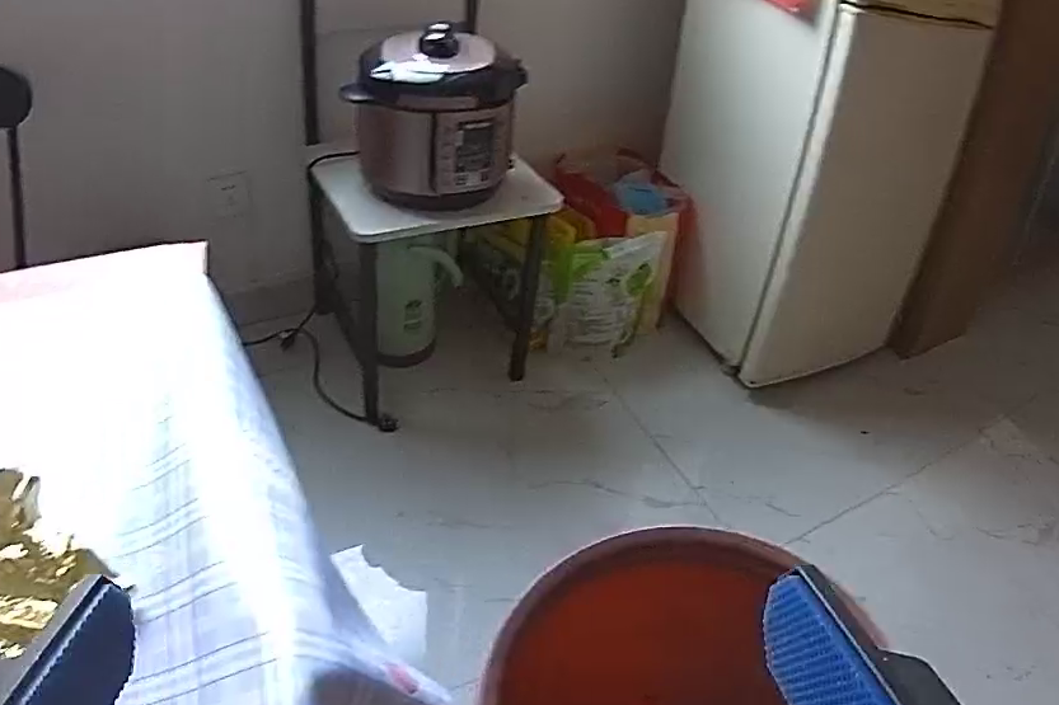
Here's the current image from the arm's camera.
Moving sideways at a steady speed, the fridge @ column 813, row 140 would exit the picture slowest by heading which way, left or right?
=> Left
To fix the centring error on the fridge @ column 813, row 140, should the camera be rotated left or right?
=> Right
